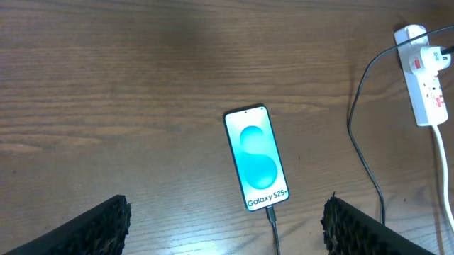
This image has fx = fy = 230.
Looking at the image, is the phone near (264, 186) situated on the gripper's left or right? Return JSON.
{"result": "right"}
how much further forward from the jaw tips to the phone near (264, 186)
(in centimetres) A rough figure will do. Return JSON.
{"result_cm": 22}
